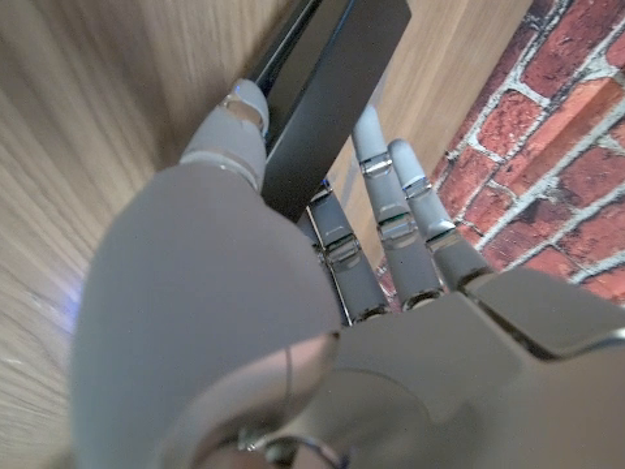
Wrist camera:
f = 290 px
Depth check: is the spot at (x=513, y=104) in front of the spot at (x=5, y=412) from the camera's point of view? Write 1 for yes and 0 for no.
Answer: 0
quick check: the spot at (x=29, y=440) or the spot at (x=597, y=123) closer to cam?
Answer: The spot at (x=29, y=440) sits closer.
Quick one: depth of the spot at (x=586, y=222)?
Answer: Close to 0.400 m.
Depth of the spot at (x=543, y=107) from the viewer?
Answer: Approximately 0.377 m.
What's the distance to the spot at (x=499, y=213) from the camera position?
Answer: Somewhere near 0.495 m.
What is the distance between the spot at (x=499, y=213) and the spot at (x=29, y=440), measured point to point?
Answer: Approximately 0.652 m.
